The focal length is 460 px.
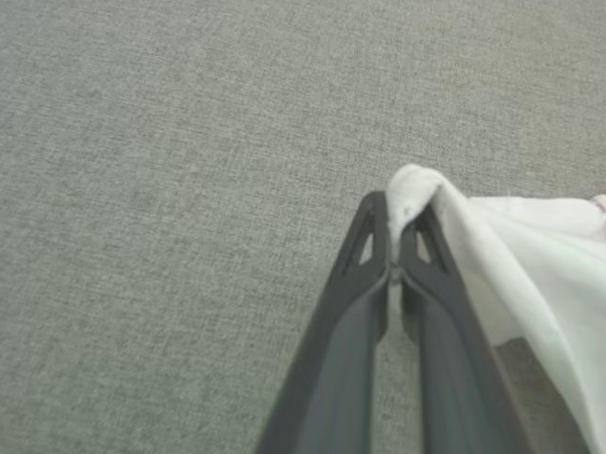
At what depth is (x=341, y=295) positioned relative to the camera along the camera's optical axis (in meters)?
0.078

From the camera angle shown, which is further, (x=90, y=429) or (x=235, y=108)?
(x=235, y=108)

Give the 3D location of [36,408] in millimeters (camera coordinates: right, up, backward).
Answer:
(-68, -46, -133)

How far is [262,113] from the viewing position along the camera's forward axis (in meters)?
0.179

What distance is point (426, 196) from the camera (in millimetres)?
90

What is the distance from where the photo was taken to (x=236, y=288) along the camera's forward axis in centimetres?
14.6

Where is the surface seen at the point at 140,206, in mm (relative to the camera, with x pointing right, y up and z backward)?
(-53, 8, -159)

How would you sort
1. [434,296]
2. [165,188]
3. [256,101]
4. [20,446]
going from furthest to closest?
[256,101] > [165,188] > [20,446] > [434,296]

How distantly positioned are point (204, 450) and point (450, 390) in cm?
8.6

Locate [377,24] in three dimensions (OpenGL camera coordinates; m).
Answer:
(0.036, 0.099, -0.211)

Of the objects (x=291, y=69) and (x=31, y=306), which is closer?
(x=31, y=306)

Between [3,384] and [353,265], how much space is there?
0.106 metres

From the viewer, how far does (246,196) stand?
0.161 metres

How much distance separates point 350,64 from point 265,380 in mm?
133

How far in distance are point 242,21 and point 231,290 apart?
130 mm

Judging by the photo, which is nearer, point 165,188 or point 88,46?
point 165,188

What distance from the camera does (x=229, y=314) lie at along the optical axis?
0.468ft

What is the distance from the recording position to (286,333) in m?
0.141

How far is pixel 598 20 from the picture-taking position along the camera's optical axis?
0.227m

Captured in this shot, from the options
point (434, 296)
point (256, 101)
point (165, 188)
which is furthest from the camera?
point (256, 101)

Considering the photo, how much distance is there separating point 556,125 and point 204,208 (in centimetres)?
14.8

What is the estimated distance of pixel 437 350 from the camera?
69 millimetres

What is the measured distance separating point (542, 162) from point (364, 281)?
13.0 centimetres
